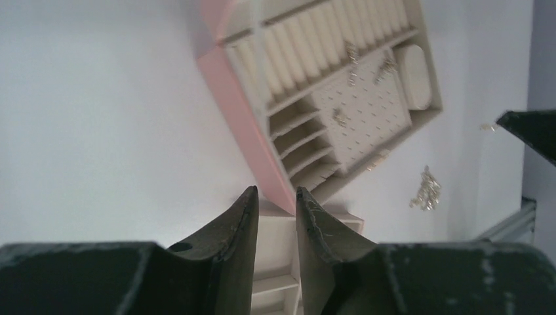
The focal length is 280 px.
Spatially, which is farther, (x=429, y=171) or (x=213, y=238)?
(x=429, y=171)

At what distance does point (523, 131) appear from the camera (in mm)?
262

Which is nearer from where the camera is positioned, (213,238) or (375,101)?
(213,238)

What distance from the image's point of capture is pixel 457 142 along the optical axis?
50.8cm

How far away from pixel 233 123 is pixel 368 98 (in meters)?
0.142

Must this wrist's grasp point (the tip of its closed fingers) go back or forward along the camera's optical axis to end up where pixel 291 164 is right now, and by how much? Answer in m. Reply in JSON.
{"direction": "forward", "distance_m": 0.121}

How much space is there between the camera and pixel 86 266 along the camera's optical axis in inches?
1.27

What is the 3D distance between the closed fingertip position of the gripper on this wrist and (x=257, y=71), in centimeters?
12.9

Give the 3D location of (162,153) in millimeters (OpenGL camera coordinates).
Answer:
(-116, 5, -279)

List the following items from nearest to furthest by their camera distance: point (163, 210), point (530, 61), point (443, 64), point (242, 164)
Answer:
point (163, 210) → point (242, 164) → point (443, 64) → point (530, 61)

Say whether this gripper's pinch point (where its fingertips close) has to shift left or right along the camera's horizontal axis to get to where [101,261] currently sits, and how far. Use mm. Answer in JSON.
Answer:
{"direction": "left", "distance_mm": 19}

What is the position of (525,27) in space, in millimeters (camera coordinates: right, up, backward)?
(494, 262, -561)

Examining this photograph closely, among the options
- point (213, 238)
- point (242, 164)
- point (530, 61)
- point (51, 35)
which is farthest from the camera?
point (530, 61)

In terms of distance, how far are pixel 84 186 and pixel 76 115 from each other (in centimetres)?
6.2

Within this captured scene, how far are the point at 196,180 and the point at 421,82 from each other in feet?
0.888

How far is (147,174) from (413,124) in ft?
0.983

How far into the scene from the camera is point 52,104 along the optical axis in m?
0.233

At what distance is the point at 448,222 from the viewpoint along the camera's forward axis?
0.533m

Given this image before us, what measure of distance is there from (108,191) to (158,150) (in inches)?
2.31

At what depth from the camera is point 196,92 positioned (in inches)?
11.22

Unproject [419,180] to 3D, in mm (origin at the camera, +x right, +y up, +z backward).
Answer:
(237, -36, -473)

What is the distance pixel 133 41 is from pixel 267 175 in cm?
17.5

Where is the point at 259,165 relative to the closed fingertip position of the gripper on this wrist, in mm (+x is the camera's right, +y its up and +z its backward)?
(-19, 11, -139)

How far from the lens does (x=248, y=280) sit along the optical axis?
102 mm

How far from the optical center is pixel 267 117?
0.250 meters

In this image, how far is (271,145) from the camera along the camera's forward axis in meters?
0.241
